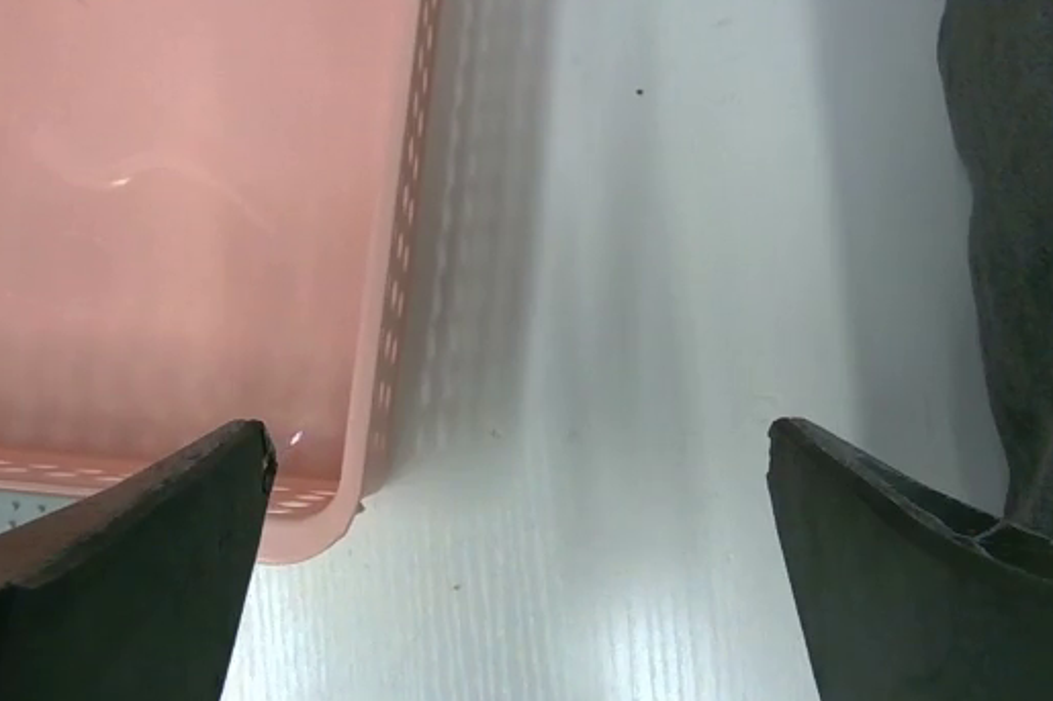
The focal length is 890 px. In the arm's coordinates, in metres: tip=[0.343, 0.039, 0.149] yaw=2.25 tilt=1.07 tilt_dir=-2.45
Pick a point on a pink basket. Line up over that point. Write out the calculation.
Pink basket: pixel (48, 62)
Where the gripper would land: (528, 467)
Gap right in the image ≈ -0.172 m
Gap up in the image ≈ 0.142 m
Image right, in the arm's axes = (cos(yaw), sin(yaw)) = (cos(2.25), sin(2.25)) = (-0.628, 0.778)
Image up, in the arm's axes = (-sin(yaw), cos(yaw)) = (-0.778, -0.628)
Move = gap right × image right + gap up × image up = -0.172 × (-0.628, 0.778) + 0.142 × (-0.778, -0.628) = (-0.002, -0.223) m
New position = tip + move = (0.343, 0.039) + (-0.002, -0.223) = (0.341, -0.184) m
Distance to move = √((-0.002)² + (-0.223)²) = 0.223 m
Lined up before moving (within 0.02 m)? 0.223 ≥ 0.02, so no
